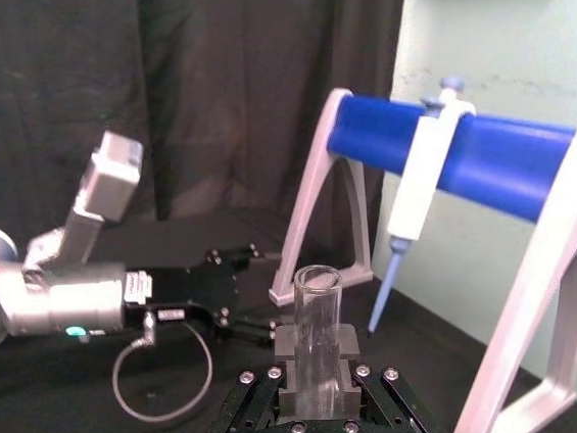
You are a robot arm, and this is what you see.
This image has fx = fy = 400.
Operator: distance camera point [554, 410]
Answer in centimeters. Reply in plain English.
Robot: Point [554, 410] lies at roughly 38.0 cm from the camera.
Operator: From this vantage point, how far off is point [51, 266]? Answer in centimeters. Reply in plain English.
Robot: Point [51, 266] is at a depth of 28.9 cm.
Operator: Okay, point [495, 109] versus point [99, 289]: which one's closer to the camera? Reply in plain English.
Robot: Checking point [495, 109] against point [99, 289], the one with less depth is point [99, 289].
